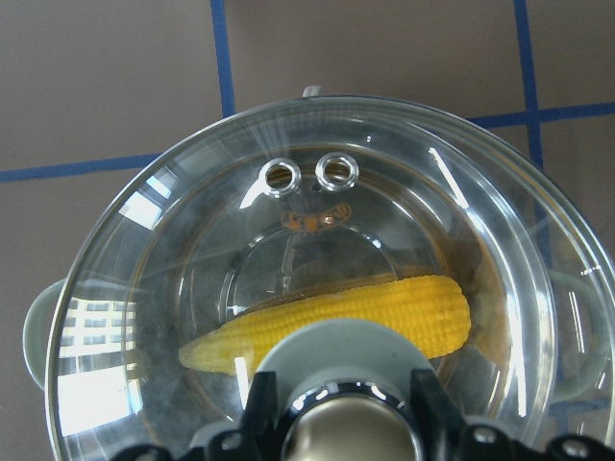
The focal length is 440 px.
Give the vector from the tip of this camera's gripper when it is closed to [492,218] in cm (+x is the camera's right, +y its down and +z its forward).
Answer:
(7.9, -6.5, 6.2)

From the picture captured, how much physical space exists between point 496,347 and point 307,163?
0.145 meters

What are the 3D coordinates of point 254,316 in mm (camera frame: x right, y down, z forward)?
(-36, 55, 273)

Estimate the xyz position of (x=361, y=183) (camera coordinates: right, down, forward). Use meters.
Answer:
(0.028, -0.025, 0.255)

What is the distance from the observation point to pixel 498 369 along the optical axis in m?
0.242

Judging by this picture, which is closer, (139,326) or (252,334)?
(139,326)

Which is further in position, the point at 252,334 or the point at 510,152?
the point at 252,334

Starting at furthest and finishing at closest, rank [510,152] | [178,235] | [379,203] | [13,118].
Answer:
[13,118] → [379,203] → [178,235] → [510,152]

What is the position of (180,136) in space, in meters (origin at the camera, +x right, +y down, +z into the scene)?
(-0.106, -0.072, 0.353)

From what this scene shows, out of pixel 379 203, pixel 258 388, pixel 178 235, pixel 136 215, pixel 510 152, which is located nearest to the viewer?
pixel 258 388

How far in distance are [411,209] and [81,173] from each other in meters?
0.263

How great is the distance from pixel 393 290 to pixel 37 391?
299mm

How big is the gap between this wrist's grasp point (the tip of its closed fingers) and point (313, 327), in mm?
26

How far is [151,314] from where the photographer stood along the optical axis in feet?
0.789

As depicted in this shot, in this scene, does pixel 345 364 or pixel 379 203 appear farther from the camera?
pixel 379 203

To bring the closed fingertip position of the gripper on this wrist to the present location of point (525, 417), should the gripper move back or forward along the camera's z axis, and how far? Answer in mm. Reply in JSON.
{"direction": "forward", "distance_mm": 62}

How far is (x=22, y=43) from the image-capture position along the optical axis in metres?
0.353

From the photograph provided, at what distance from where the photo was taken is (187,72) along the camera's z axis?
35.3 centimetres

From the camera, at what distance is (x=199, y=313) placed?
0.265 metres

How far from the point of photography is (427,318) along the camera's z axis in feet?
0.867

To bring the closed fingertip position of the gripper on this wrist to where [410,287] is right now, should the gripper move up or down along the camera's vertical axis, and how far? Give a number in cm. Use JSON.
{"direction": "up", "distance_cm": 2.3}

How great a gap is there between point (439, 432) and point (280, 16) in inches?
12.90

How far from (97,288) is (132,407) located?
0.063m

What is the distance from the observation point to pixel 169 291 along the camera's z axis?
250mm

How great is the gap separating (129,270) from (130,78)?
0.196 meters

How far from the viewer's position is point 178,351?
0.253 meters

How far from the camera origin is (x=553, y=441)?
107 millimetres
